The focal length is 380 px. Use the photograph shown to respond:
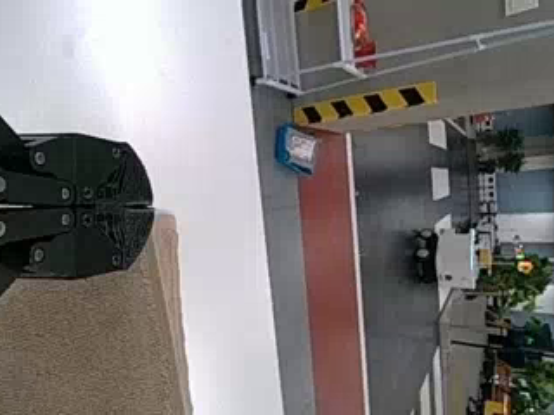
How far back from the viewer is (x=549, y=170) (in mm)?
11873

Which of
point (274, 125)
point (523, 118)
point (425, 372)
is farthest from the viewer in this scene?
point (523, 118)

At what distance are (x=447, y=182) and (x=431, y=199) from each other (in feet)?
5.79

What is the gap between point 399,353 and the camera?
4.00m

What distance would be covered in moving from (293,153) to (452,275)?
133.35 inches

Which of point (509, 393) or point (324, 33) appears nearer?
point (324, 33)

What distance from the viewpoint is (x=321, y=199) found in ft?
8.15

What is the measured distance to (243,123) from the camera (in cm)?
47.0

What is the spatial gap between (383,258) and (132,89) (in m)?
3.58

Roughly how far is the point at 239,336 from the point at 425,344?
212.76 inches

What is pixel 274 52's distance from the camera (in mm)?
1918

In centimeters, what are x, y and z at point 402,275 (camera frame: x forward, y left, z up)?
(424.3, -142.4, -77.5)

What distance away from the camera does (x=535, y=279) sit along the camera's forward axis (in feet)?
24.81

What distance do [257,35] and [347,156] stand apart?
4.286 feet

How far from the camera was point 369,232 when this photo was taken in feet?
10.88

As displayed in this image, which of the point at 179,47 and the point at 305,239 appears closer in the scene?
the point at 179,47

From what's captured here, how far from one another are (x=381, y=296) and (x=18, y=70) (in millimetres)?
3642

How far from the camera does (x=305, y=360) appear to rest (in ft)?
7.27

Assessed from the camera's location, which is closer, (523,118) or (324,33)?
(324,33)

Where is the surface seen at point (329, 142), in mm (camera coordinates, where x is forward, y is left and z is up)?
(2657, -374, 461)

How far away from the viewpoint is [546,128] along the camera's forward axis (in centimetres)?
1177.9

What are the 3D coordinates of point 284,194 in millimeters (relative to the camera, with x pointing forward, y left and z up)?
(2091, -44, 73)

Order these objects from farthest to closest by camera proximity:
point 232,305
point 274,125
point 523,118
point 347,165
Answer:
1. point 523,118
2. point 347,165
3. point 274,125
4. point 232,305
